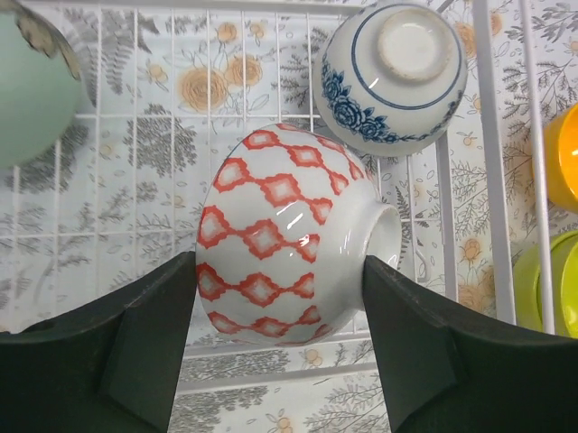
Operator: Can you estimate how far the smooth lime-yellow bowl @ (526, 270) is from the pink-patterned bowl @ (293, 216)? (in mm)
Robot: 258 mm.
Operator: width of the pink-patterned bowl @ (293, 216)? (in mm)
Robot: 79 mm.
Operator: What distance separates the smooth lime-yellow bowl @ (526, 270) from the camera? (in mm)
Robot: 292 mm.
Operator: How far do you reckon the blue-and-white patterned bowl @ (390, 71) is from the orange bowl @ (561, 134)? (in mm)
Robot: 181 mm.
Operator: I need to know which is nearer the camera, the pink-patterned bowl @ (293, 216) or the blue-and-white patterned bowl @ (390, 71).
Robot: The pink-patterned bowl.
Operator: Quick one: depth of the orange bowl @ (561, 134)? (in mm)
Robot: 294 mm.
